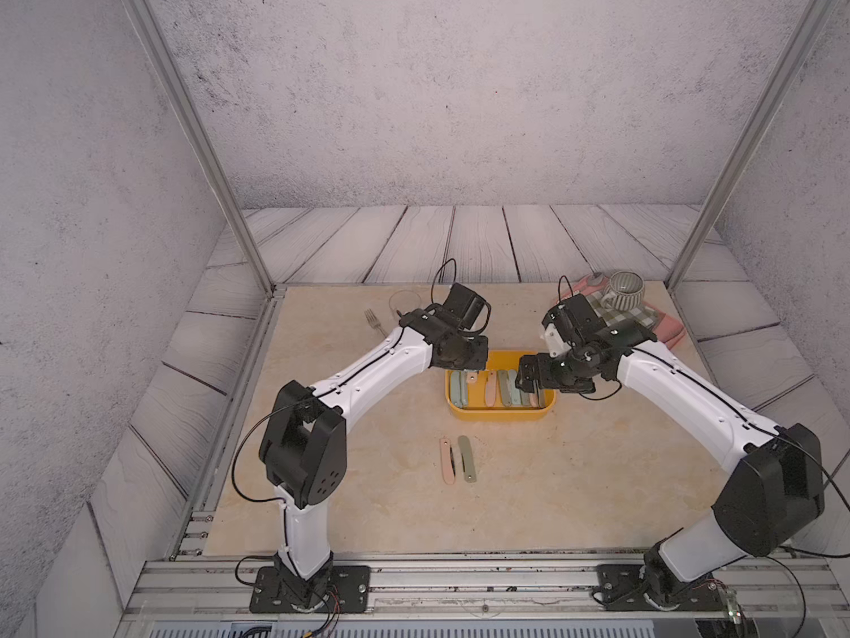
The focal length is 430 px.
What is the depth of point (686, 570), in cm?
61.1
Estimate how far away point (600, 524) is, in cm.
82.2
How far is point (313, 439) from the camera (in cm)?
47.7
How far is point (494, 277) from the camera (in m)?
1.264
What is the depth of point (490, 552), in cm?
81.1
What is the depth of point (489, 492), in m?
0.860
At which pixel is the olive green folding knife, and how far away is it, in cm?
(464, 449), 91.9 cm
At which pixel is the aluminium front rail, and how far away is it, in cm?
(401, 587), 75.9 cm
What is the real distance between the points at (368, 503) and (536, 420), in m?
0.396
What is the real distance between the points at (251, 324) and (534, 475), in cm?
85.7
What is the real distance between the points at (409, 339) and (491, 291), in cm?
65.9
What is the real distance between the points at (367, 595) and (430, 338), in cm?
48.2
